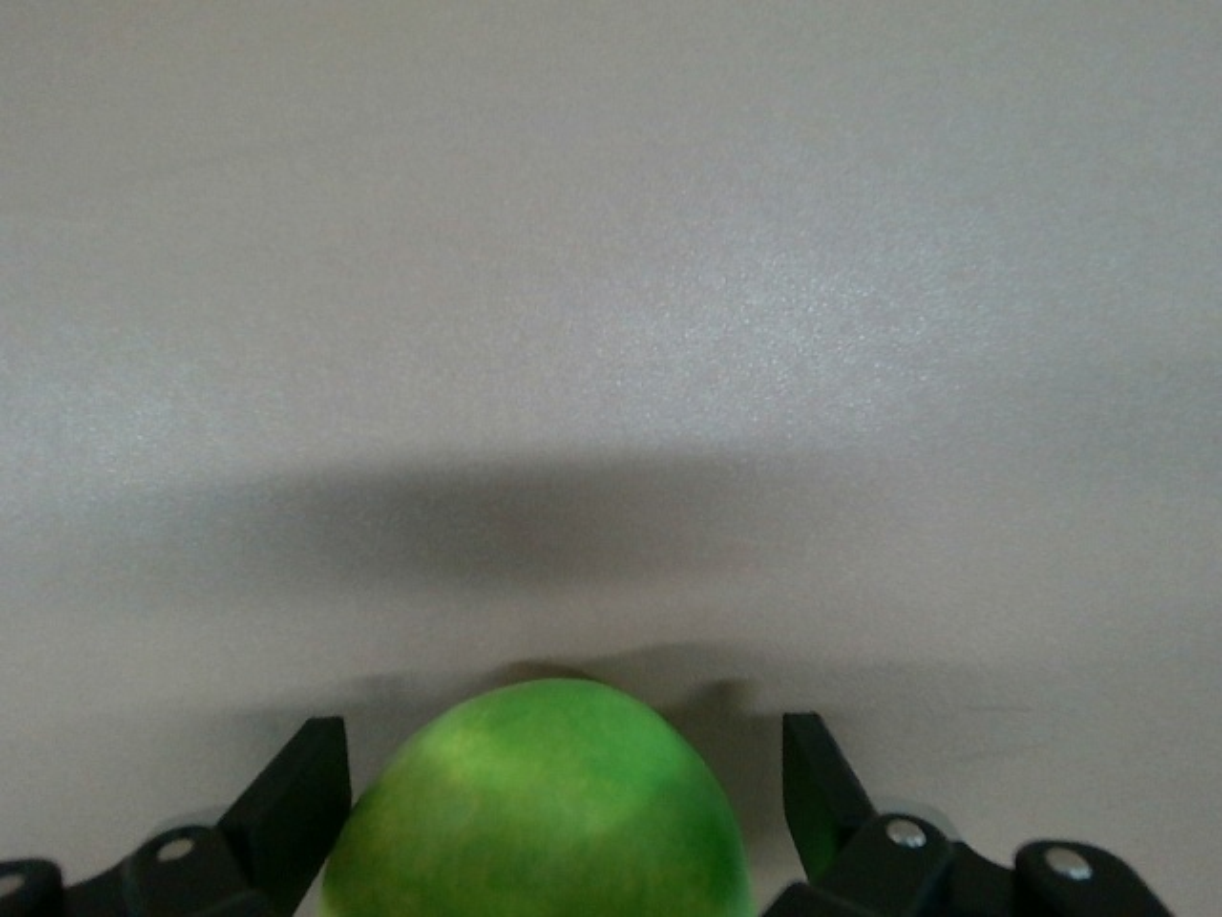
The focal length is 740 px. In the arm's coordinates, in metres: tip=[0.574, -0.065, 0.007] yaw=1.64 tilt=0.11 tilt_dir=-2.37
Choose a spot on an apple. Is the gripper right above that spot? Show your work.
Apple: at (545, 803)
Spot straight below the gripper: (567, 730)
Gap right in the image ≈ 0.001 m
Gap up in the image ≈ 0.003 m
Image right, in the arm's axes = (cos(yaw), sin(yaw)) = (cos(1.64), sin(1.64)) = (-0.069, 0.998)
Image up, in the arm's axes = (-sin(yaw), cos(yaw)) = (-0.998, -0.069)
Move = gap right × image right + gap up × image up = 0.001 × (-0.069, 0.998) + 0.003 × (-0.998, -0.069) = (-0.003, 0.001) m
New position = tip + move = (0.574, -0.065) + (-0.003, 0.001) = (0.571, -0.064) m
Length of the move = √((-0.003)² + 0.001²) = 0.003 m
Lined up (within 0.02 m)? 0.003 < 0.02, so yes
